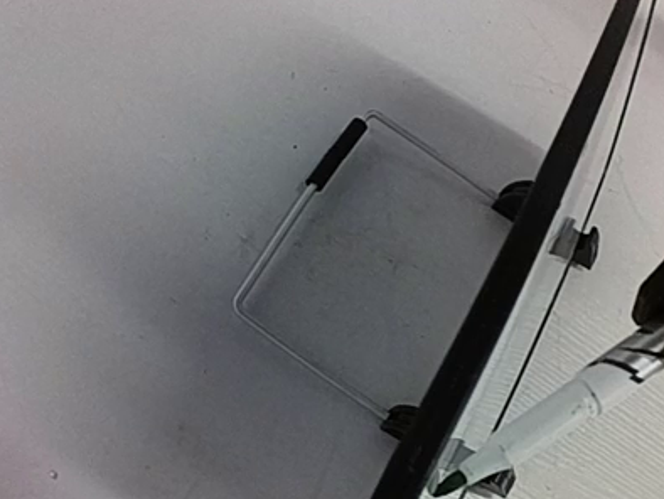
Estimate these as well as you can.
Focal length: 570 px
<question>Does the point at [563, 177] sit beyond the 200 mm mark from the camera? Write 1 for yes and 0 for no.</question>
<answer>0</answer>
<question>Does the point at [285, 53] sit beyond the 230 mm mark from the camera? Write 1 for yes and 0 for no.</question>
<answer>1</answer>
<question>Does the point at [159, 439] sit beyond the 100 mm mark from the camera? Write 1 for yes and 0 for no.</question>
<answer>1</answer>
<question>Does the point at [157, 452] sit beyond the 100 mm mark from the camera? Write 1 for yes and 0 for no.</question>
<answer>1</answer>
<question>Does the point at [368, 243] sit beyond the 100 mm mark from the camera? Write 1 for yes and 0 for no.</question>
<answer>1</answer>
<question>Does the point at [661, 246] sit beyond the 200 mm mark from the camera? Write 1 for yes and 0 for no.</question>
<answer>1</answer>
